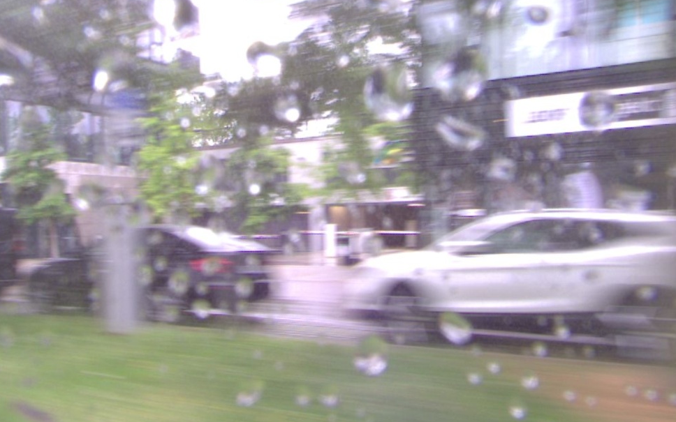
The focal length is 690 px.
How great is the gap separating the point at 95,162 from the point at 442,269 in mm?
30254

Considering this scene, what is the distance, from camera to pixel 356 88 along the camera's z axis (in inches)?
289

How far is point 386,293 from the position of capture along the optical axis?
8.71 metres

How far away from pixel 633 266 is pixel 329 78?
12.2 ft

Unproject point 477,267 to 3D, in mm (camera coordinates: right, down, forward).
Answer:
(1595, 629, 7882)

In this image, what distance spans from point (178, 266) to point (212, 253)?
55 cm

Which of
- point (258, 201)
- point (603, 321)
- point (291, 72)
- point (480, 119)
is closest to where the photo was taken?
point (291, 72)

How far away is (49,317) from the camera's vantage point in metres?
10.3

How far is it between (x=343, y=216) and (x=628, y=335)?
28.9m

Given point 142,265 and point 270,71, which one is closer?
point 270,71

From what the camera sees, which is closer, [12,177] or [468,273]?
[468,273]

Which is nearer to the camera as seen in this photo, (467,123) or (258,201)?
(467,123)

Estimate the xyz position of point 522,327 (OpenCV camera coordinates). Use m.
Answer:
(2.01, 1.23, 7.49)

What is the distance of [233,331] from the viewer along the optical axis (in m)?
7.94

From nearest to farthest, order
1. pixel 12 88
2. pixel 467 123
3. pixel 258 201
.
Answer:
pixel 12 88, pixel 467 123, pixel 258 201

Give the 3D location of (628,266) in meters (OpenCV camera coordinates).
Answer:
(3.00, 0.56, 7.16)

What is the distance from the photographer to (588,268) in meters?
7.34

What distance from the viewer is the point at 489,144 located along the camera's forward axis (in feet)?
63.4

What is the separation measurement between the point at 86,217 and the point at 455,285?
2989cm

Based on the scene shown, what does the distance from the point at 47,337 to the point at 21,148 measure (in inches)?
948

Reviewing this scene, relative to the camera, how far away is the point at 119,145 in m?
8.87

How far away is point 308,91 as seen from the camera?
6220 mm

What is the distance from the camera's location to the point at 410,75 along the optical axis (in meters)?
6.53
